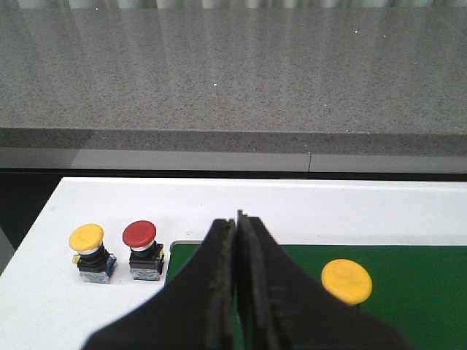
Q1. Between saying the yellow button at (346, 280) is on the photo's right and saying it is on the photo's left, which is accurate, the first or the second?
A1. the first

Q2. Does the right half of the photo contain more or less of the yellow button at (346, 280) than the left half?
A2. more

